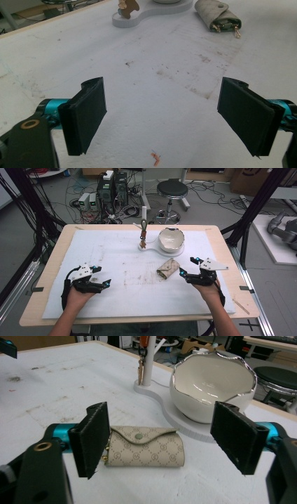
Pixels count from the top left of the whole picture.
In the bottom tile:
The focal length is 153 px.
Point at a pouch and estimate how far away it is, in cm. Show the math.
Pixel: (145, 447)
Edge pixels: (143, 466), (144, 427)
Apparent size = sqrt((144 - 143)**2 + (466 - 427)**2) = 39 px
Physical size ~ 5.6 cm
Depth = focal length * physical size / apparent size = 153 * 5.6 / 39 = 22.0 cm
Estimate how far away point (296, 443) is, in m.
0.069
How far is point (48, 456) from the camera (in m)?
0.061
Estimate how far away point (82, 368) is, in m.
0.429
